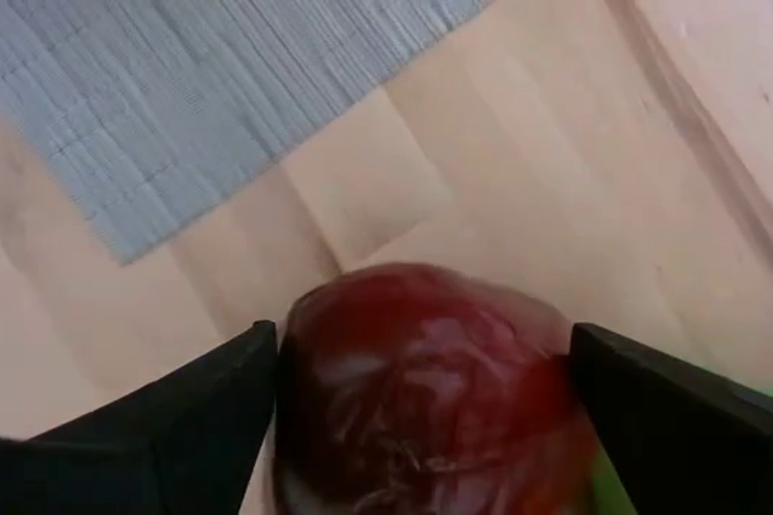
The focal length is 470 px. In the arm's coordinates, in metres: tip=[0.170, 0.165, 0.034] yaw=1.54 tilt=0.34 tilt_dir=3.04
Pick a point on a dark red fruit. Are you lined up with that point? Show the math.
Dark red fruit: at (425, 386)
Where the gripper would land: (434, 338)
Gap right in the picture ~ -0.005 m
Gap up in the picture ~ -0.005 m
Picture right, in the arm's axes = (cos(yaw), sin(yaw)) = (cos(1.54), sin(1.54)) = (0.031, 1.000)
Picture up, in the arm's axes = (-sin(yaw), cos(yaw)) = (-1.000, 0.031)
Move = gap right * picture right + gap up * picture up = -0.005 * (0.031, 1.000) + (-0.005) * (-1.000, 0.031) = (0.005, -0.005) m
Goal = tip + move = (0.170, 0.165) + (0.005, -0.005) = (0.175, 0.160) m
Distance to move = sqrt(0.005**2 + (-0.005)**2) = 0.007 m
Lined up (within 0.02 m)? 0.007 < 0.02, so yes
